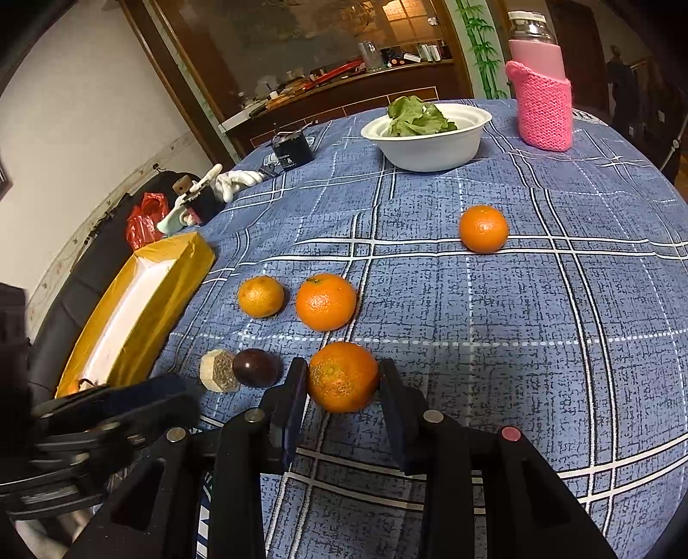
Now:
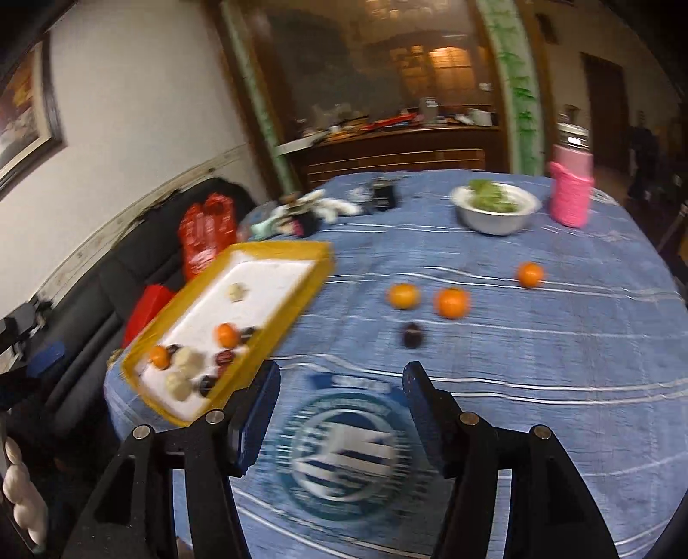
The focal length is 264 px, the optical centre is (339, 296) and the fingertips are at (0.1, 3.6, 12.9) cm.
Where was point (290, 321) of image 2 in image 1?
[151, 346]
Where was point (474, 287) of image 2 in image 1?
[376, 263]
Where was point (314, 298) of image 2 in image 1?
[185, 307]
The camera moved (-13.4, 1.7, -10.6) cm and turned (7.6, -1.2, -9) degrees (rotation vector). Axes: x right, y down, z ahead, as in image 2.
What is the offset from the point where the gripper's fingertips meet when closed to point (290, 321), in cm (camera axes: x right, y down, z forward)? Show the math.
Same point in image 1: (151, 346)
Lens distortion: too large to triangulate
Depth by eye ≈ 31.8 cm
Right of the camera = (x − centre x) × depth ÷ focal length = (290 − 339) × 31.8 ÷ 264 = -5.9 cm
Down from the camera = (y − centre y) × depth ÷ focal length = (321 − 296) × 31.8 ÷ 264 = 3.0 cm
Offset = (right, down, depth) − fingertips = (-5.9, 3.0, 31.8) − (0.1, 3.6, 12.9) = (-6.0, -0.6, 18.9) cm
Between the fingers? no
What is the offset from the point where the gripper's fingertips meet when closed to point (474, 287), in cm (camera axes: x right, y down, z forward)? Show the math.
Same point in image 1: (376, 263)
Lens distortion: too large to triangulate
Depth by eye ≈ 29.5 cm
Right of the camera ≈ 16.5 cm
Down from the camera ≈ -1.1 cm
Offset = (right, down, depth) − fingertips = (16.5, -1.1, 29.5) − (0.1, 3.6, 12.9) = (16.4, -4.7, 16.6) cm
Between the fingers? no
